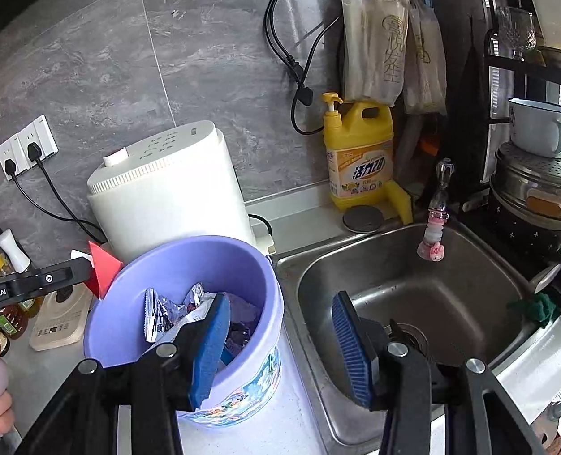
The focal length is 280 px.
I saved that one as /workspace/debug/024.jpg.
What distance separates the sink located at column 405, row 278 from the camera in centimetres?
56.2 cm
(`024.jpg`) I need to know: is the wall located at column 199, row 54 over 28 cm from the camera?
yes
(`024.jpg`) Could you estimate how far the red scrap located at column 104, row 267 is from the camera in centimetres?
25.0 cm
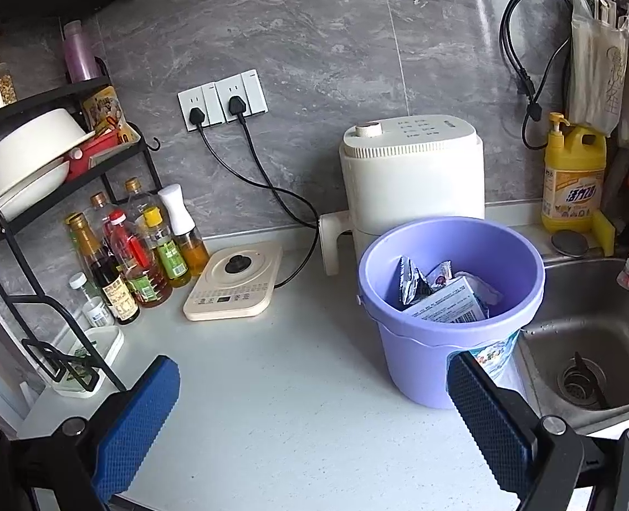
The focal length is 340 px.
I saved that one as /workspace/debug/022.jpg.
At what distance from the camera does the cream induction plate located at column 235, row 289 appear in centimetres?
62.3 cm
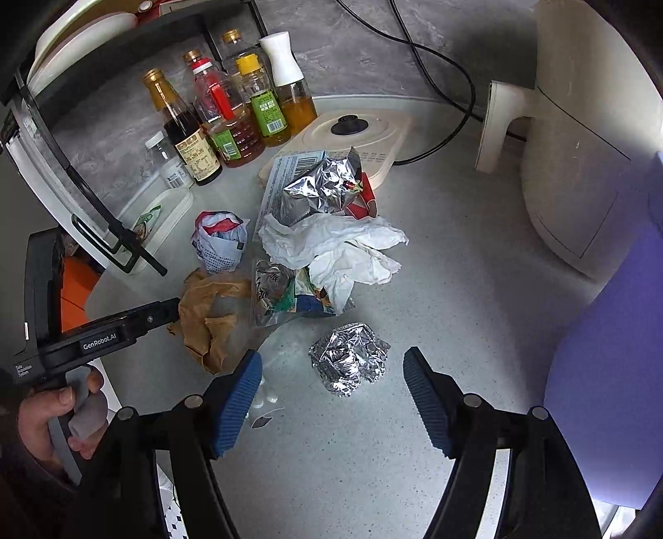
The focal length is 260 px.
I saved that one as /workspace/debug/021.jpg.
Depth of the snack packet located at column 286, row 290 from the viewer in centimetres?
16.9 cm
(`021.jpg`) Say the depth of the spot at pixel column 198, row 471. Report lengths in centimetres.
4.3 cm
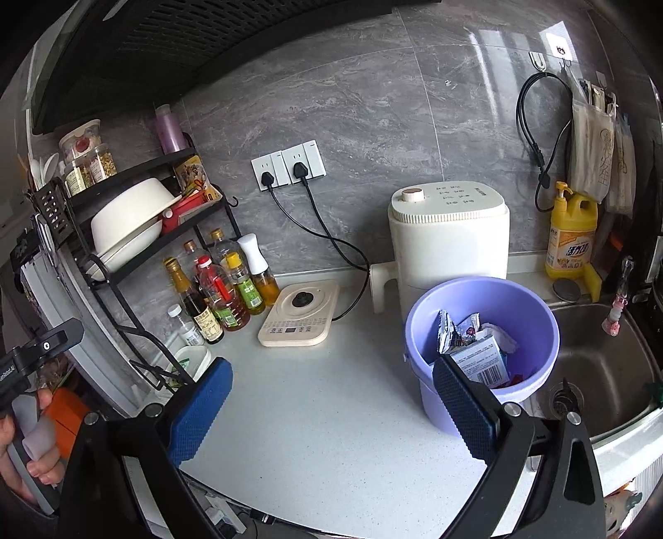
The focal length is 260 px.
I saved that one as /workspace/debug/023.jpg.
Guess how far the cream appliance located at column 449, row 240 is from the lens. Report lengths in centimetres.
32.4 cm
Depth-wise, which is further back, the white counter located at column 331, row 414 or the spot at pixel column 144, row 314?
the spot at pixel column 144, row 314
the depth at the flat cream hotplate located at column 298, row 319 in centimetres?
59.2 cm
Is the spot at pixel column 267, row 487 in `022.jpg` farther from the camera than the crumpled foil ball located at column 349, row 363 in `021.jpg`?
yes
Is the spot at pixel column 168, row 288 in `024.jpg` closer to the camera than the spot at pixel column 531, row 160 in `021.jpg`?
no
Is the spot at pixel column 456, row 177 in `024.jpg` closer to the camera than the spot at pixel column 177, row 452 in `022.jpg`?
no
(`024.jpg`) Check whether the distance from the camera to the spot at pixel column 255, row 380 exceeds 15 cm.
yes
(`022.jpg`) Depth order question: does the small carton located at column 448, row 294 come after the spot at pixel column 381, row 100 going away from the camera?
no
